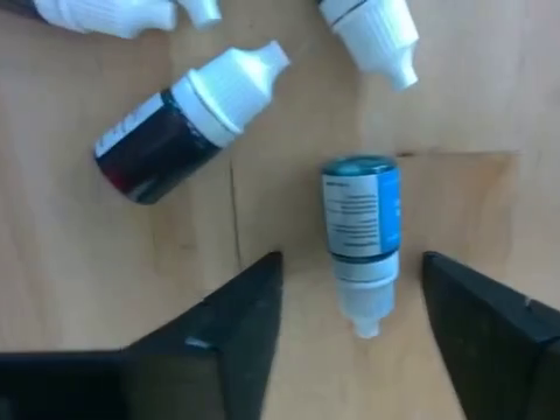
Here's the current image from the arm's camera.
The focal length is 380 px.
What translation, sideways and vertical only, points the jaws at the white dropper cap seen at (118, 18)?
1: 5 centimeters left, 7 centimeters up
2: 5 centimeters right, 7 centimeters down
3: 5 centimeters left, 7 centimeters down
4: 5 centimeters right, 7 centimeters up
1
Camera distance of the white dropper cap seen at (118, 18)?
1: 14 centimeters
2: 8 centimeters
2
